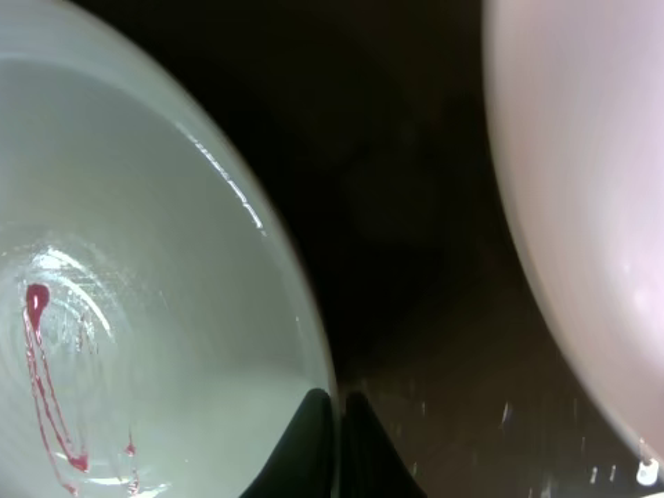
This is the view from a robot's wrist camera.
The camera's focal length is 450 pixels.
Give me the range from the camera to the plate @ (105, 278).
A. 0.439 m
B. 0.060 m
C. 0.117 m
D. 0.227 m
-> C
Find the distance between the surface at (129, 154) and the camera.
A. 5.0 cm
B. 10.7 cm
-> B
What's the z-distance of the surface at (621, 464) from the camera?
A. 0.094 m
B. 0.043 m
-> A
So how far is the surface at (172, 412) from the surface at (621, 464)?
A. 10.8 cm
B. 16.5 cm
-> A
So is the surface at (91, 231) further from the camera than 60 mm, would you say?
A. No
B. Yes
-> B
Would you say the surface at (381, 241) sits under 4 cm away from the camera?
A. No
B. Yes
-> A
